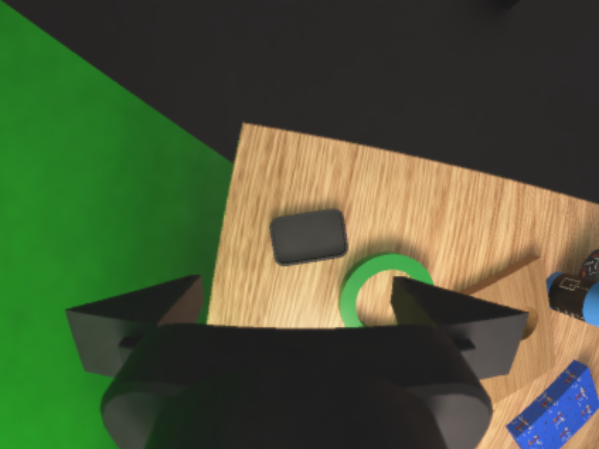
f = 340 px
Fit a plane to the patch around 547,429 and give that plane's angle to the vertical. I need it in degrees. 90
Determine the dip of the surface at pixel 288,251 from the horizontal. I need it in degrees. 0
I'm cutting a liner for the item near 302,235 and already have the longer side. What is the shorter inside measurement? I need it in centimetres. 5
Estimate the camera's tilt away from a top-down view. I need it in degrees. 3
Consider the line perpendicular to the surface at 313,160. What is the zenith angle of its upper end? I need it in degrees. 0
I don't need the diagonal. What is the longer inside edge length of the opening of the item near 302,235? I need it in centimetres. 8
